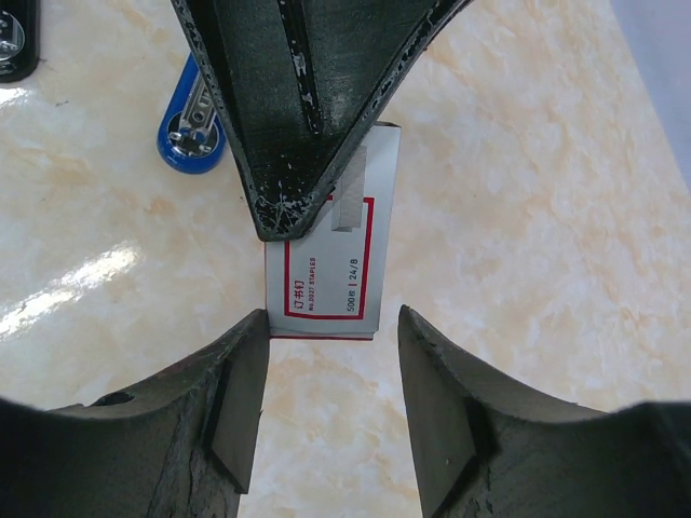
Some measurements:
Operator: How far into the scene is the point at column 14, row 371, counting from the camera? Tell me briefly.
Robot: The camera sees the point at column 14, row 371 at a depth of 207 millimeters.
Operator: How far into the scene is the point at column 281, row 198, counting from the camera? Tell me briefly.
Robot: The camera sees the point at column 281, row 198 at a depth of 119 millimeters.
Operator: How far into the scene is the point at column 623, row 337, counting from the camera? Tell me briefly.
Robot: The camera sees the point at column 623, row 337 at a depth of 400 millimeters.
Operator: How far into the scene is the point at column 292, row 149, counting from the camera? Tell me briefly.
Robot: The camera sees the point at column 292, row 149 at a depth of 112 millimeters.
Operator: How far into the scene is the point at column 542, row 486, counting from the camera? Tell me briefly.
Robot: The camera sees the point at column 542, row 486 at a depth of 53 millimeters.
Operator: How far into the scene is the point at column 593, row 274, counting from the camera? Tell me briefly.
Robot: The camera sees the point at column 593, row 274 at a depth of 389 millimeters.
